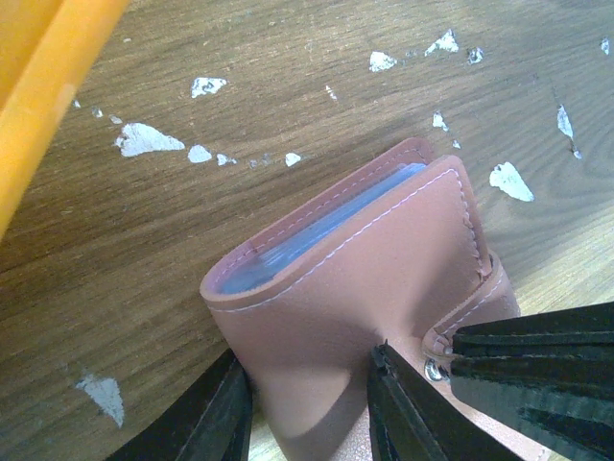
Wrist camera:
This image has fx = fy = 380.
Along the viewing direction, how far away is point (270, 236)? In cm, please. Format: JSON
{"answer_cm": 9.6}
In this picture, how far from the camera is point (554, 353)? In cm, please. Format: JSON
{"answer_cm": 7.7}
i need the depth for point (249, 431)
In cm, please. Format: JSON
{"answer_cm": 9.3}
how about point (224, 254), is it farther than 6 centimeters from the camera
Format: JSON
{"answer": true}
Point (64, 151) from point (224, 254), distance? In cm, please. Format: JSON
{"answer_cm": 4.1}
Give the depth of point (316, 423) relative to the camera. In cm, please. Format: JSON
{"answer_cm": 8.8}
depth from camera for point (64, 151)
In cm, please. Format: JSON
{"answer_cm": 7.8}
Find out if point (60, 209) is farther than 14 centimeters from the camera
Format: JSON
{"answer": false}
